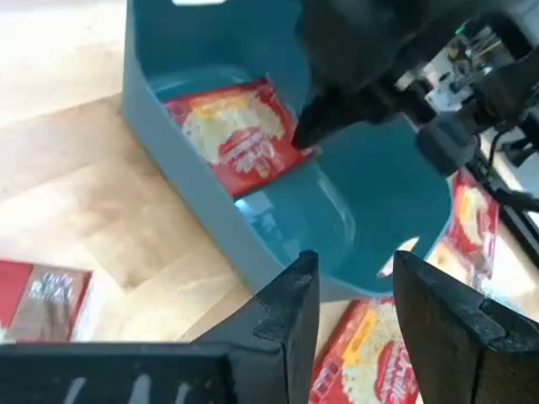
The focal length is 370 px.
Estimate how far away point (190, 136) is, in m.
0.30
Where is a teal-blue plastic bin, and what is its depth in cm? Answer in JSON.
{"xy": [362, 201], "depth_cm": 38.0}
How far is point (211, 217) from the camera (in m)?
0.27
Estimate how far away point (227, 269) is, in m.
0.30
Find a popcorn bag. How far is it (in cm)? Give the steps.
Position in the image: (235, 119)
Opposite edges: (214, 91), (276, 178)
Size in the image = √((276 − 214)² + (178 − 91)²) = 107 px
Real size ≈ 9.9 cm
Depth = focal length × real size ÷ size in the image = 370 × 9.9 ÷ 107 = 34.2 cm
